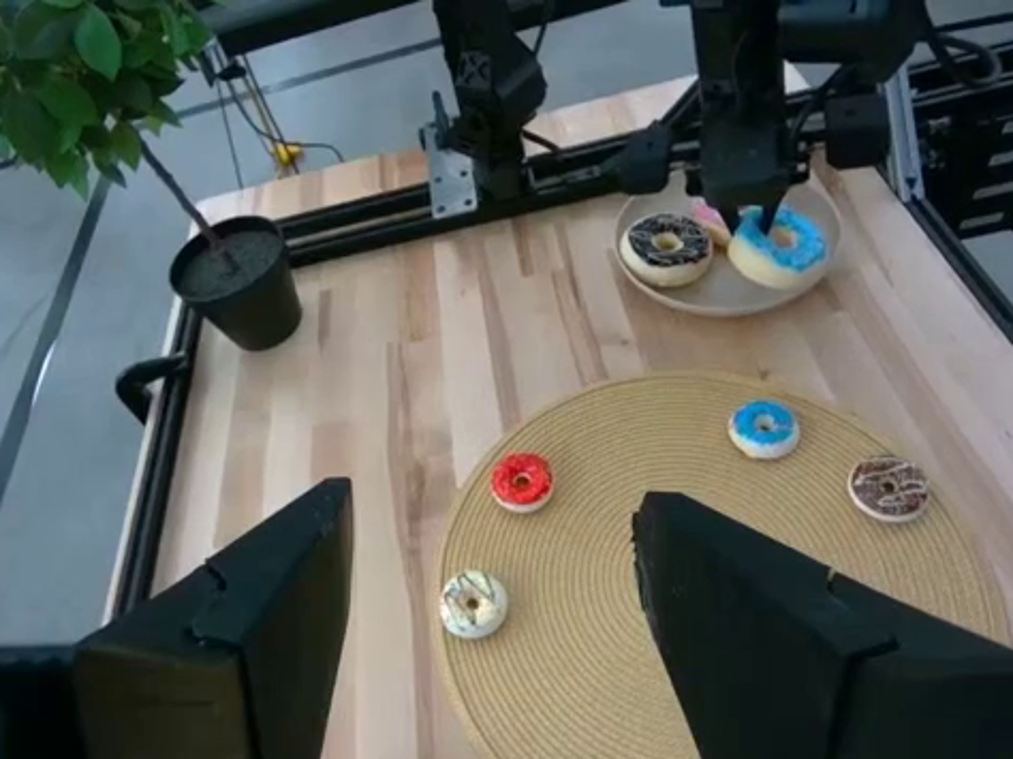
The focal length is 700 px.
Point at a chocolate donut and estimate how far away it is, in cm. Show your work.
Position in the image: (890, 488)
Edges: (889, 456), (889, 522)
Apparent size = 522 − 456 = 66 px
Real size ≈ 4.8 cm
Depth = focal length × real size / apparent size = 700 × 4.8 / 66 = 50.9 cm
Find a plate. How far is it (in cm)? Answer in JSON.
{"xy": [723, 296], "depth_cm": 61.8}
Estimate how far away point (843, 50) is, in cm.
41.9
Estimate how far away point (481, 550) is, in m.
0.54
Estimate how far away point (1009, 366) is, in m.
0.53
